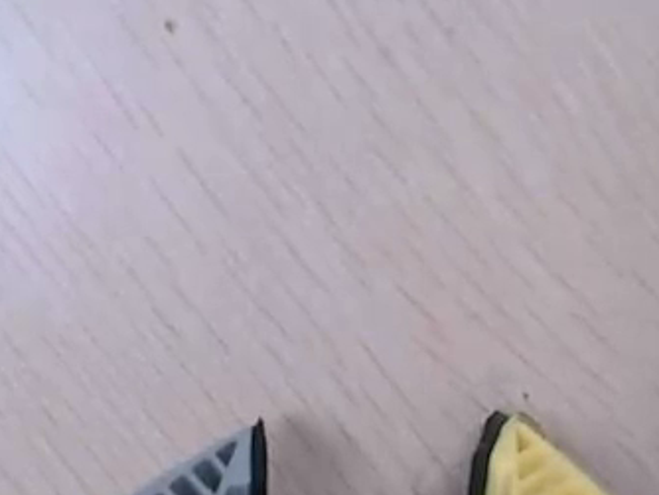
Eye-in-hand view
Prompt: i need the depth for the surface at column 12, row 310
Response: approximately 124 millimeters

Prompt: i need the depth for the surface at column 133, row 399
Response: approximately 125 millimeters

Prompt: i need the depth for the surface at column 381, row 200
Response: approximately 122 millimeters

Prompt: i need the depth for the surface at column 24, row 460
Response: approximately 126 millimeters

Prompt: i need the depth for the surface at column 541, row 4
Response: approximately 119 millimeters

